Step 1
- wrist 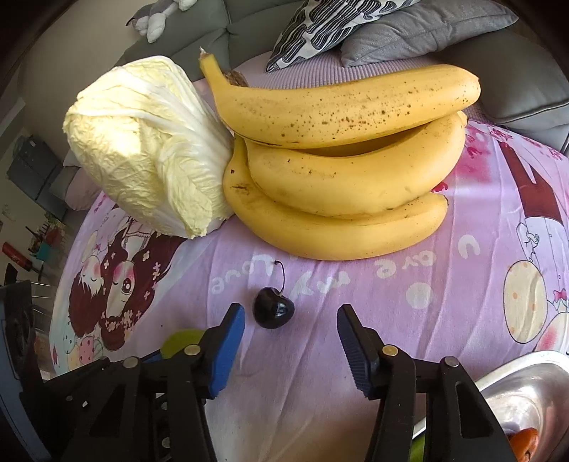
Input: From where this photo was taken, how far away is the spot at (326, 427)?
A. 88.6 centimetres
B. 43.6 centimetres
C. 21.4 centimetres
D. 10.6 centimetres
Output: D
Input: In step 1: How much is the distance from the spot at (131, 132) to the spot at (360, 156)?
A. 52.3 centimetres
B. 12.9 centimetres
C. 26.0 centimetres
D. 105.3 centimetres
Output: B
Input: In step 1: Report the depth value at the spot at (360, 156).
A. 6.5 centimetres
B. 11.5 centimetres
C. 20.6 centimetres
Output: B
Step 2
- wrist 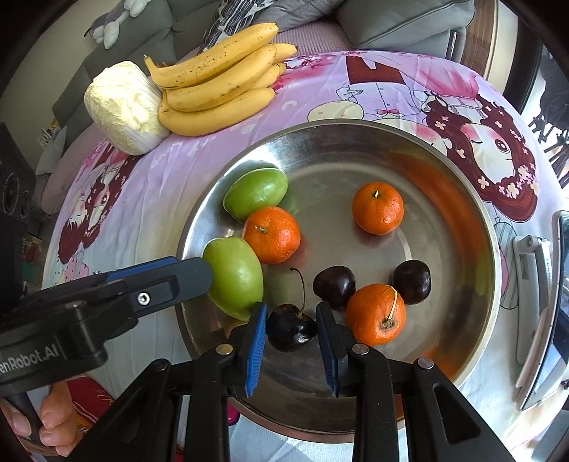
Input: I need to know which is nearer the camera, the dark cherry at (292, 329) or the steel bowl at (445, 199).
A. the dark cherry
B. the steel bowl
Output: A
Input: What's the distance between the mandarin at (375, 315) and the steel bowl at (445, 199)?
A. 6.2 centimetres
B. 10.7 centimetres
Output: B
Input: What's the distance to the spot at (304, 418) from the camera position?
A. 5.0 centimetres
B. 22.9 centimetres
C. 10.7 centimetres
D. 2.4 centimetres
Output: C
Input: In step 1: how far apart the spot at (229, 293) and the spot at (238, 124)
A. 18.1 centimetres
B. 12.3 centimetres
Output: B
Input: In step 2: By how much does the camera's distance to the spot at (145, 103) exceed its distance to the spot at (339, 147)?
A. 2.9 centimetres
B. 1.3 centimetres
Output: A
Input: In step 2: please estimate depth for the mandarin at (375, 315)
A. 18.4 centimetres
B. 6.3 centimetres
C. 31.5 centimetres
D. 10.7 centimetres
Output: D
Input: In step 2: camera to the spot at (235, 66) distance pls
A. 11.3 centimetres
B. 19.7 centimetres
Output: B
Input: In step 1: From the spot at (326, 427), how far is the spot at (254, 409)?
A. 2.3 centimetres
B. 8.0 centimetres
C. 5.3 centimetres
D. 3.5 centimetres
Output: C
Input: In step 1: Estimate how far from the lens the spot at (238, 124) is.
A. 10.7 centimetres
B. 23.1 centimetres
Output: A
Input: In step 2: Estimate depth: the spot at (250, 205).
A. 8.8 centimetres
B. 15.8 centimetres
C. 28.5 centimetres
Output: B
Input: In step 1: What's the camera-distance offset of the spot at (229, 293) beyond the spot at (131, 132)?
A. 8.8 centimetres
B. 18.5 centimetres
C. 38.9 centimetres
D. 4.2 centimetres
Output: A
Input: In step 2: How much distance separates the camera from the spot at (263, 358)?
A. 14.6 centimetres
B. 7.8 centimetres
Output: A
